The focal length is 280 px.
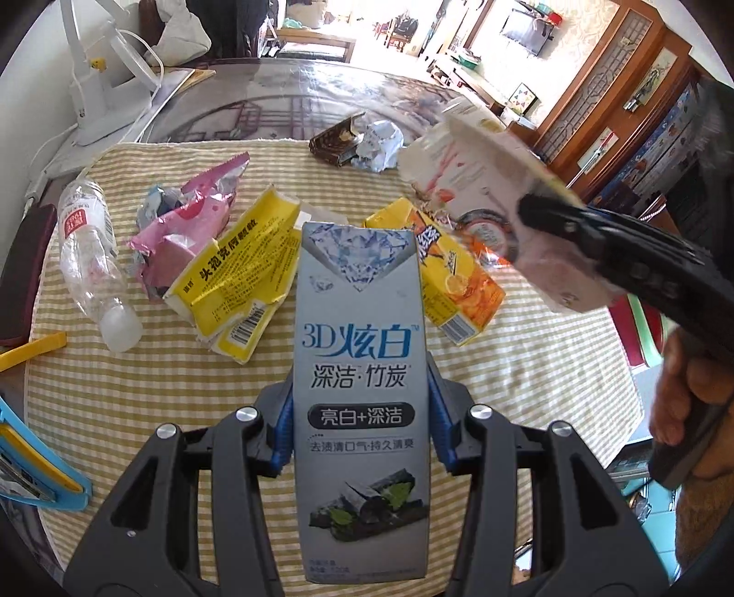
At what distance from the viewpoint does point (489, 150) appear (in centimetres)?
13.5

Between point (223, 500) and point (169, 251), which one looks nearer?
point (223, 500)

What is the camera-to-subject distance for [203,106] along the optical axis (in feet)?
1.02

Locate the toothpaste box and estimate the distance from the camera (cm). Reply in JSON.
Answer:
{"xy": [363, 368], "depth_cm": 9.4}

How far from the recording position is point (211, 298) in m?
0.15

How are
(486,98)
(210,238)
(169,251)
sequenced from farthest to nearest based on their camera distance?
(486,98) → (210,238) → (169,251)

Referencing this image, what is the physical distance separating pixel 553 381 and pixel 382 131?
332 mm

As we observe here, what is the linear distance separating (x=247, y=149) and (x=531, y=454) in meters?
0.36

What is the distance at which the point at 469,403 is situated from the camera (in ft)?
0.27

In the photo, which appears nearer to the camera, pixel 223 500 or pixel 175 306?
pixel 223 500

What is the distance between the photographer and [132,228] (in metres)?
0.20

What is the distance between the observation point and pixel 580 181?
173.0cm

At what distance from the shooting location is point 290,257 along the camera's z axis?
19.9cm

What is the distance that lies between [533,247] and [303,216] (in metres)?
0.17

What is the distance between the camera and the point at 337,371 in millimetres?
92

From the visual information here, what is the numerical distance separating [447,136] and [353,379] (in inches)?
5.61

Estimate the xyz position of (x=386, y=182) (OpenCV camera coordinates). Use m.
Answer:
(0.025, -0.123, 0.311)

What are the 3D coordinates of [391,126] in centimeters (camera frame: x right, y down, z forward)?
(2.9, -18.1, 27.9)
